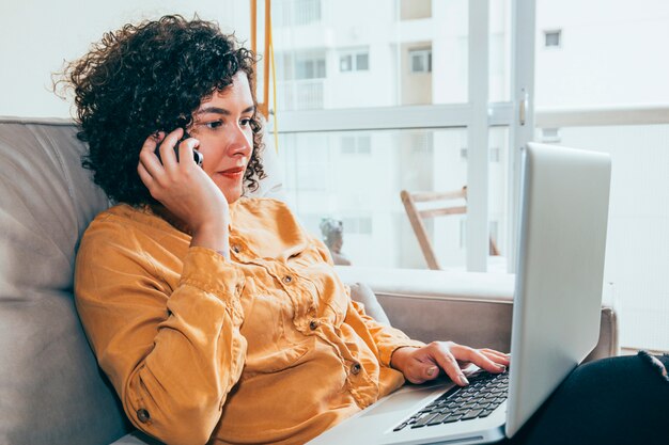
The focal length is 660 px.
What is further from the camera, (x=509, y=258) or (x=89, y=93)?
(x=509, y=258)

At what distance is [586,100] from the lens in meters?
2.68

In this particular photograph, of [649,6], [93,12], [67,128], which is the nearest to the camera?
[67,128]

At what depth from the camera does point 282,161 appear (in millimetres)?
3016

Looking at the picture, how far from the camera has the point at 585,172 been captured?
31.0 inches

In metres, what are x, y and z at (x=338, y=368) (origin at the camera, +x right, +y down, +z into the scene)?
(0.01, 0.24, 1.09)

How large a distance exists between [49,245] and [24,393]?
23 centimetres

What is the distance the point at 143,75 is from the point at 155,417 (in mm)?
587

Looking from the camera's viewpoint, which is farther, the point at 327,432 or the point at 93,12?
the point at 93,12

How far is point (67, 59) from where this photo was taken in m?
1.98

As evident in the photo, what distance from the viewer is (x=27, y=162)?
1048 mm

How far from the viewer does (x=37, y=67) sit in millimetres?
1861

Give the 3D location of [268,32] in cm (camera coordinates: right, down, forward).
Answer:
(-27, -78, 270)

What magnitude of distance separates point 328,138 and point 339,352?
1888 mm

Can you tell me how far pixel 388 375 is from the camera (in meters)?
1.21

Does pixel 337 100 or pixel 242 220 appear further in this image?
pixel 337 100

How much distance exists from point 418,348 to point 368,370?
0.11m

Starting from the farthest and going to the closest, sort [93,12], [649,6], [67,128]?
[649,6], [93,12], [67,128]

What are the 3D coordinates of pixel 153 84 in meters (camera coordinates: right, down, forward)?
(-0.31, -0.24, 1.14)

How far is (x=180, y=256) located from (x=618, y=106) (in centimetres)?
217

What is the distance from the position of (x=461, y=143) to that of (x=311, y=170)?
2.25 ft

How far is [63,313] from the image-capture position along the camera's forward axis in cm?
103

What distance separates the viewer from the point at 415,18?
2695 millimetres
